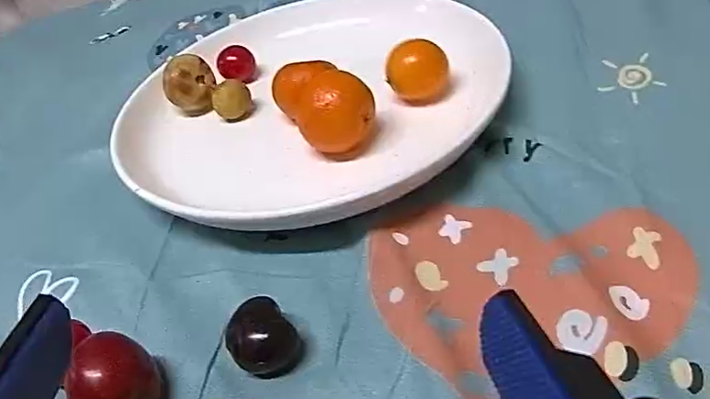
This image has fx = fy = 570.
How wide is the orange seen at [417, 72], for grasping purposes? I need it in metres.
0.038 metres
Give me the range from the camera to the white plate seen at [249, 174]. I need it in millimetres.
333 millimetres
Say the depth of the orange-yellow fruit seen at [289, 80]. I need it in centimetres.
34.3 centimetres
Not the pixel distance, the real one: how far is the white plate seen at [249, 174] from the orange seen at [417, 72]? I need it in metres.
0.117 metres
